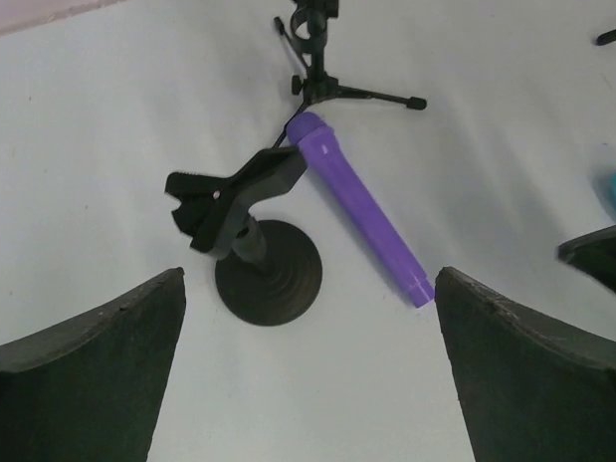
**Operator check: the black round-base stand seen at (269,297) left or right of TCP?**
left

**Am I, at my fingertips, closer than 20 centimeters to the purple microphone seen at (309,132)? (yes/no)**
no

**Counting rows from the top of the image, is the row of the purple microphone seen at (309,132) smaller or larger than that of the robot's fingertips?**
smaller

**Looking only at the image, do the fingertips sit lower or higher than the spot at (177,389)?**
higher

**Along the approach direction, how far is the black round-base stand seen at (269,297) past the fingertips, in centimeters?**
13.6

